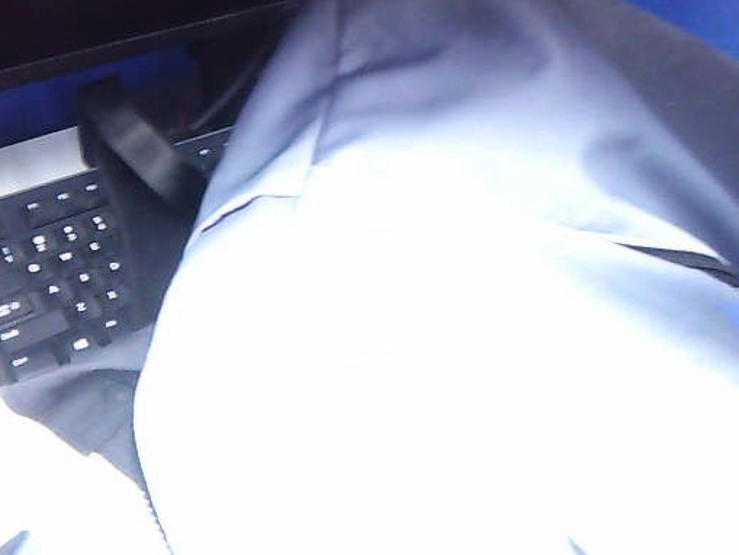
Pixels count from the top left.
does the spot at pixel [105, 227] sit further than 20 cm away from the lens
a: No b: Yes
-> b
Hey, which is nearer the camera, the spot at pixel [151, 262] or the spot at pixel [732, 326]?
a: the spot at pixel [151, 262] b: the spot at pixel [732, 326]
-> b
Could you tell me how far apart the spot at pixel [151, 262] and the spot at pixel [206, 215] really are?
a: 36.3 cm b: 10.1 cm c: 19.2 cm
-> b
